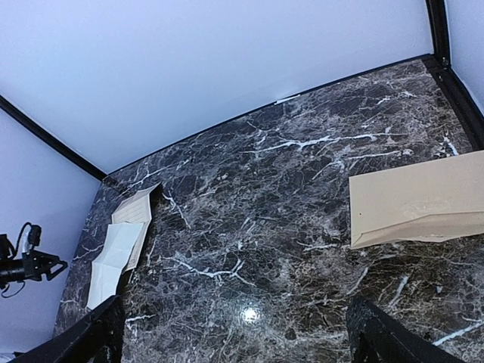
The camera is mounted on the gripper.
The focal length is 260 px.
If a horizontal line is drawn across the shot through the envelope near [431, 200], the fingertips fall below it.
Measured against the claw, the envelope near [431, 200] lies right.
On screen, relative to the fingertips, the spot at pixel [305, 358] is lower.
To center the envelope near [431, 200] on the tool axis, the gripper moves 25.3 cm to the right and 5.0 cm down.
